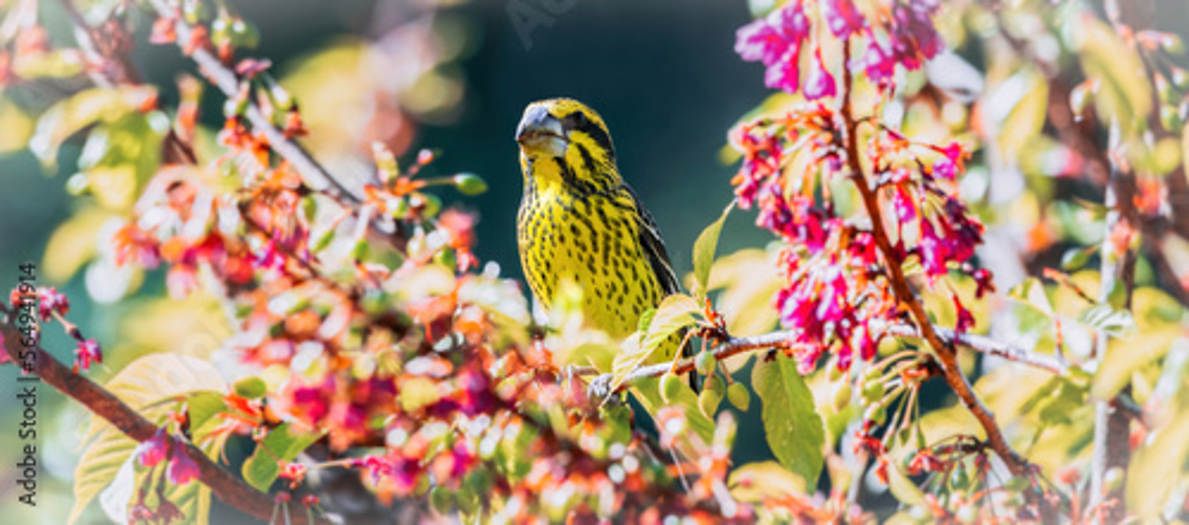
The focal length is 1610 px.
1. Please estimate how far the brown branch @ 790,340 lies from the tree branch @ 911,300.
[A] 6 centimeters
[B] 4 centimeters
A
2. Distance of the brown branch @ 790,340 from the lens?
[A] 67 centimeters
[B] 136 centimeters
A
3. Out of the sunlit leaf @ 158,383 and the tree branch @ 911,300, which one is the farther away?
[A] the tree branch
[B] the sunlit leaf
B
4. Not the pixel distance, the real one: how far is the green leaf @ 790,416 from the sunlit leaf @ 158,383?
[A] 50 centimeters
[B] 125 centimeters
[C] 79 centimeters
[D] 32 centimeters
D
